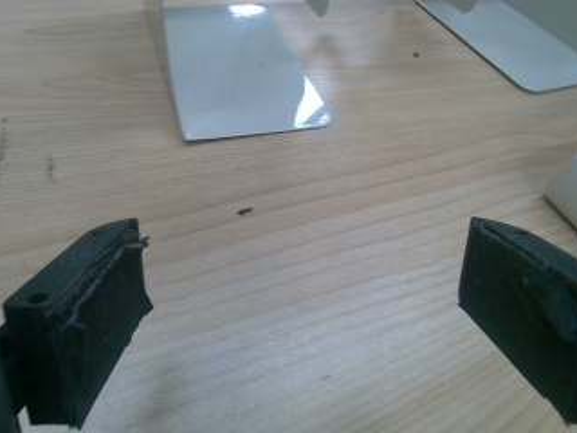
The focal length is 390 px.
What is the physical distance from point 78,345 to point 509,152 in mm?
240

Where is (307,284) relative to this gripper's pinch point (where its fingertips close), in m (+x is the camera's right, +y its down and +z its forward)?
(0.006, 0.020, 0.046)

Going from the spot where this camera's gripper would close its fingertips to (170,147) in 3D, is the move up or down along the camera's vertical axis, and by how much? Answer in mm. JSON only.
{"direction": "up", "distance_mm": 42}

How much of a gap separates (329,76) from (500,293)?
19.5 centimetres

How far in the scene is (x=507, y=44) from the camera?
0.31 metres

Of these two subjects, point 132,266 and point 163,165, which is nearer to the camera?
point 132,266

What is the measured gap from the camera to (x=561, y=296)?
0.07 m

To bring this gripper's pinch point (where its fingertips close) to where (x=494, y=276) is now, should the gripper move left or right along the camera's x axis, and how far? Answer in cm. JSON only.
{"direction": "right", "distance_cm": 4.2}

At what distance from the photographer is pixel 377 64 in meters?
0.27

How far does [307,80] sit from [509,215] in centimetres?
13.4

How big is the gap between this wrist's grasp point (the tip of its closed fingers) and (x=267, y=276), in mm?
48

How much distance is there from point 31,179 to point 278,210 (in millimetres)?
111

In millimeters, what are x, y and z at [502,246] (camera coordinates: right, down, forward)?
(44, 6, 83)

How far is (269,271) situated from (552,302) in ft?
0.34

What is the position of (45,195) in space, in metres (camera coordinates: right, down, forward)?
(-0.105, -0.009, 0.161)

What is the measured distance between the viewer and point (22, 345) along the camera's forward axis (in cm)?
5.9

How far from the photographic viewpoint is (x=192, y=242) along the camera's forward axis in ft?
0.53

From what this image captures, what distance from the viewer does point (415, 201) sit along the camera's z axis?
197mm

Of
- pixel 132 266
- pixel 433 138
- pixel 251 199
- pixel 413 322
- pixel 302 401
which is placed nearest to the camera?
pixel 132 266

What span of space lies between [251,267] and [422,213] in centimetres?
8.9

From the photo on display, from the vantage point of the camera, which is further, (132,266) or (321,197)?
(321,197)

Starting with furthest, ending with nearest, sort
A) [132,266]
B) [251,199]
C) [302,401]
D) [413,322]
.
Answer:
[251,199]
[413,322]
[302,401]
[132,266]

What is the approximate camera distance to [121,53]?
8.99 inches

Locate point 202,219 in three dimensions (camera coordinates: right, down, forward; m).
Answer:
(-0.038, 0.001, 0.169)

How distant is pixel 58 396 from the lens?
0.06 metres

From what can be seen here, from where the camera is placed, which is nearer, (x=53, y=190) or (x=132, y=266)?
(x=132, y=266)

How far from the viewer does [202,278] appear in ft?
0.50
